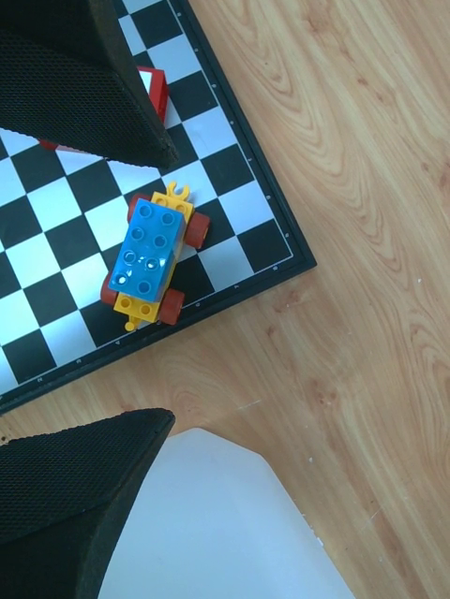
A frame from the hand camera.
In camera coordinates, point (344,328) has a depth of 14 inches.
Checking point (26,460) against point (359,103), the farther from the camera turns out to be point (359,103).
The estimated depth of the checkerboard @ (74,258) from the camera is 13 inches.
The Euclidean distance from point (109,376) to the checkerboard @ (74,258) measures 4 inches.
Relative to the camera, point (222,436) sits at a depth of 14 inches.
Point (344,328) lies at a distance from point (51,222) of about 10 inches.
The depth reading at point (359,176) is 14 inches.
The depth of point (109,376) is 14 inches.
